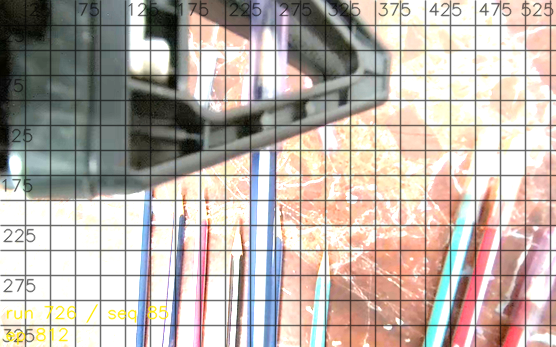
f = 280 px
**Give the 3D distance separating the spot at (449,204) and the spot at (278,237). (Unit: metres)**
0.092

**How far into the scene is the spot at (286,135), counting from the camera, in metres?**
0.066

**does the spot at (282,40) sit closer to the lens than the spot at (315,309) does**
Yes.

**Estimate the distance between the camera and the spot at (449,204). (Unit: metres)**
0.158

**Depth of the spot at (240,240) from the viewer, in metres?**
0.166

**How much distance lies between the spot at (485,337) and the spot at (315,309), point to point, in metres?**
0.081

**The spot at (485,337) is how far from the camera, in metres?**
0.139

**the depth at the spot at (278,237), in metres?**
0.159

